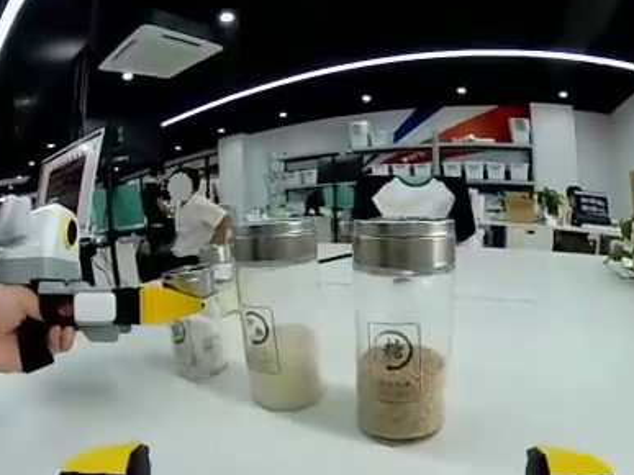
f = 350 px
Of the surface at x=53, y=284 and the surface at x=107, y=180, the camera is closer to the surface at x=53, y=284.
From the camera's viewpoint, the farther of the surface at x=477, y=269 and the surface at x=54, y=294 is the surface at x=477, y=269.
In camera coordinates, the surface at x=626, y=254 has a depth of 56.4 centimetres.
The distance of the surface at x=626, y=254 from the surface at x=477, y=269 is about 40.2 centimetres.
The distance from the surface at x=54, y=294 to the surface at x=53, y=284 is 1.2 centimetres.
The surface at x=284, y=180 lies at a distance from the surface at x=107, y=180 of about 428.0 centimetres.
